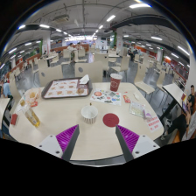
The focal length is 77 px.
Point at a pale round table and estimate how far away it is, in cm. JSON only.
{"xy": [52, 118], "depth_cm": 37.0}
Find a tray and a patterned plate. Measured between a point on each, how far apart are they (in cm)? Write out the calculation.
Tray: at (65, 88), depth ~ 58.3 cm
Patterned plate: at (107, 96), depth ~ 54.9 cm
Offset across the image ~ 34.2 cm
Depth offset = 58.3 - 54.9 = 3.4 cm
Distance = sqrt(offset across the image**2 + depth offset**2) = sqrt(34.2**2 + 3.4**2) = 34.4 cm
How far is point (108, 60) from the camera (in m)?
1.69
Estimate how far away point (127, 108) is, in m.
0.47
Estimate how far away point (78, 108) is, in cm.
45.0
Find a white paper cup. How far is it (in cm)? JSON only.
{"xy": [88, 113], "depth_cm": 40.8}
